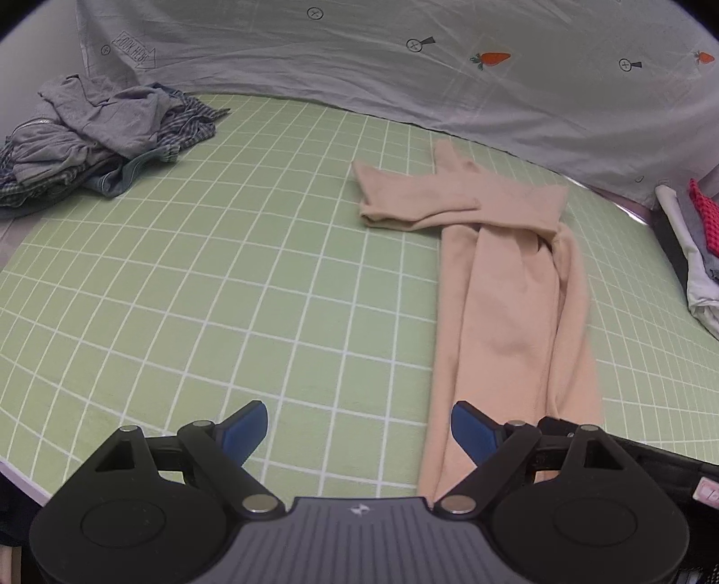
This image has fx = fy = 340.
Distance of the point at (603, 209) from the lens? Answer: approx. 530 millimetres
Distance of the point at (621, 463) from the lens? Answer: approx. 65 millimetres
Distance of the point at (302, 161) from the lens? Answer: approx. 395 millimetres
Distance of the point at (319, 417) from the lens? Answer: approx. 229 millimetres
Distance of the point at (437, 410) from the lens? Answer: approx. 234 millimetres
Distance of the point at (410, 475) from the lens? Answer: approx. 218 millimetres
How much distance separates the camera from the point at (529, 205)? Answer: approx. 390 millimetres
